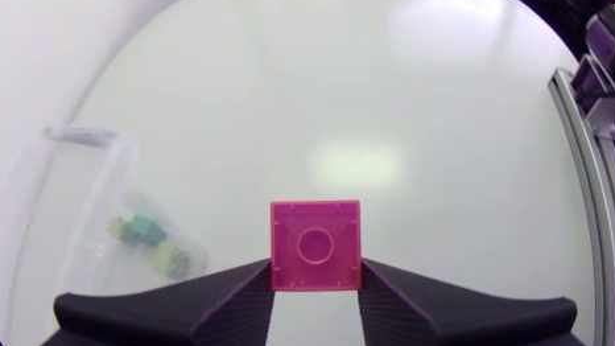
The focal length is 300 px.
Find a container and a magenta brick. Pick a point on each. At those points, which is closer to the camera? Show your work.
Container: at (90, 197), depth ≈ 13.3 cm
Magenta brick: at (316, 246), depth ≈ 10.9 cm
Compare the depths: 10.9 < 13.3
Closer: magenta brick
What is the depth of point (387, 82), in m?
0.365
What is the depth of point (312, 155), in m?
0.333
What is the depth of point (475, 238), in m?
0.261
